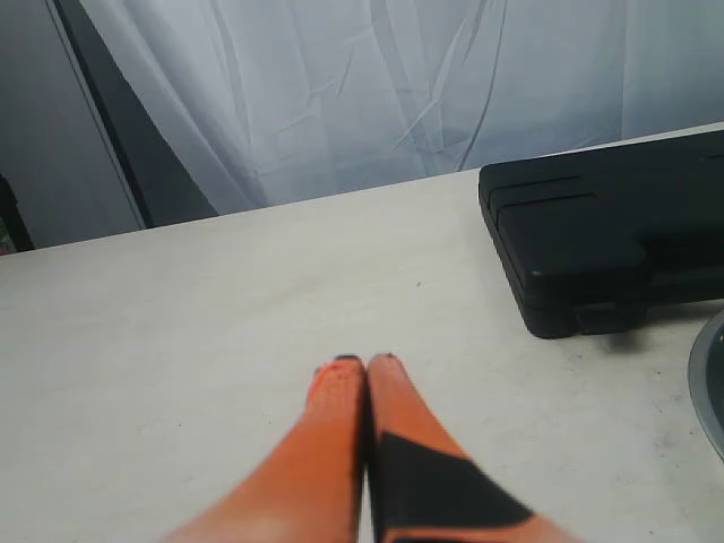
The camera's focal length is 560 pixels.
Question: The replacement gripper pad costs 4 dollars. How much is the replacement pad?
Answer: The replacement gripper pad costs 4 dollars.

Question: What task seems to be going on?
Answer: No clear task is visible; the gripper is just held over a mostly empty table.

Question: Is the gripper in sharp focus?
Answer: No, it's blurry.

Question: Taking the case at (611, 233) as the closer one, how much farther is point (113, 203) in inches?
Answer: 19.5

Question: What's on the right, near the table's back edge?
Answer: A black, hard-looking case

